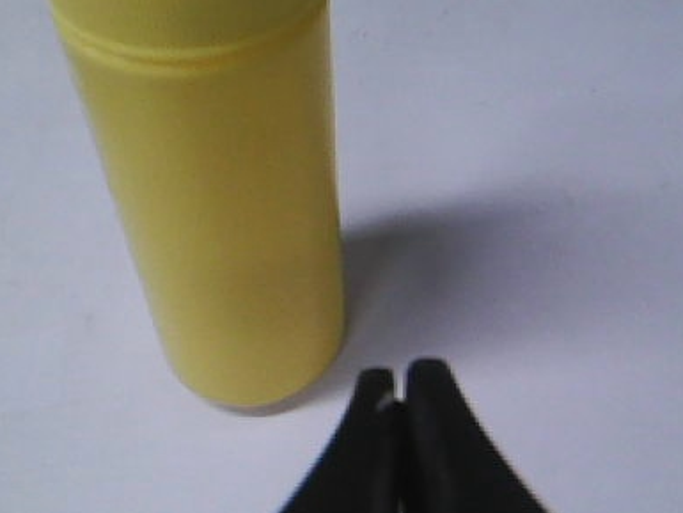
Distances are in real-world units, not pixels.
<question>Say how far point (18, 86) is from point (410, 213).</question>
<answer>It comes to 18.6 cm.</answer>
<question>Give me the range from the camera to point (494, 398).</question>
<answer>29.1 cm.</answer>
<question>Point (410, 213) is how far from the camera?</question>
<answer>Depth: 33.5 cm.</answer>
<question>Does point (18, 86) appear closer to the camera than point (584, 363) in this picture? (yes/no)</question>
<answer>No.</answer>
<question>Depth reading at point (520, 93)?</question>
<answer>Estimated at 36.3 cm.</answer>
